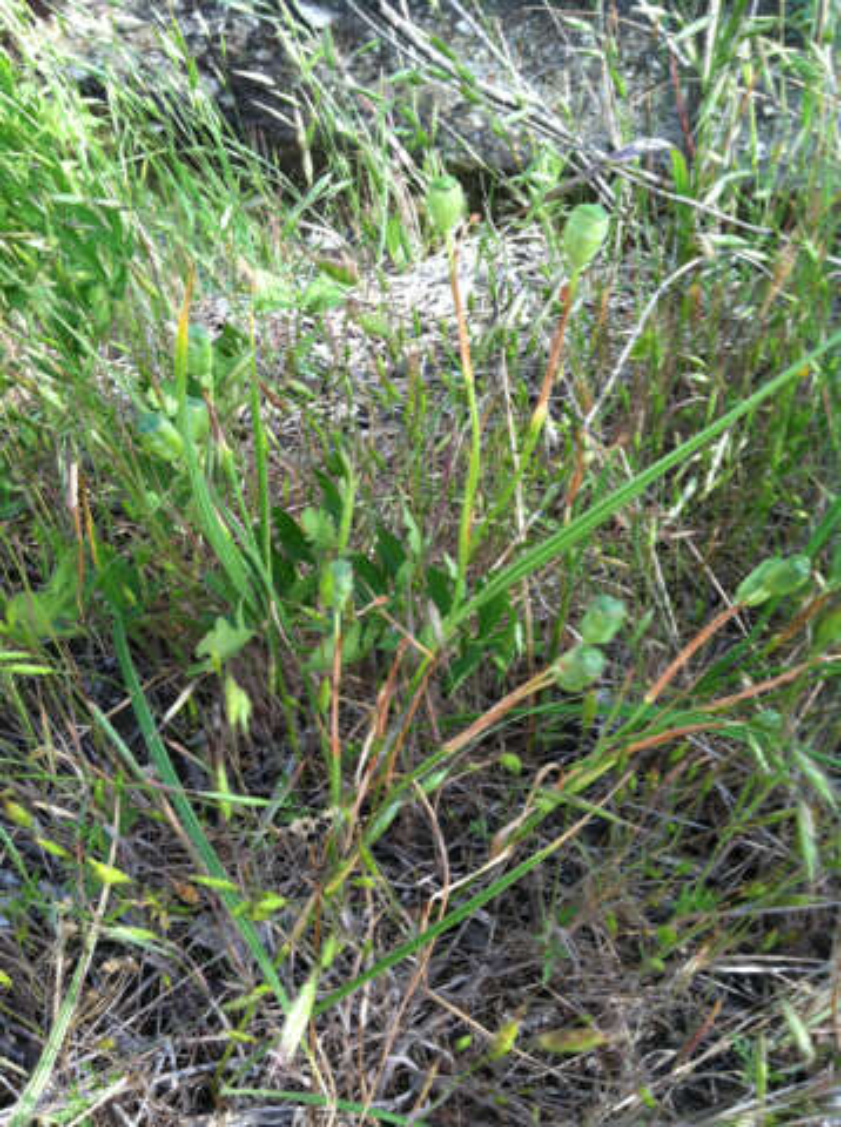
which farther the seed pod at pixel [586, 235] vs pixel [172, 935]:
Pixel [172, 935].
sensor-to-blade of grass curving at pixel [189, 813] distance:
42.9 centimetres.
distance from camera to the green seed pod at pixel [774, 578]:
38.8 centimetres.
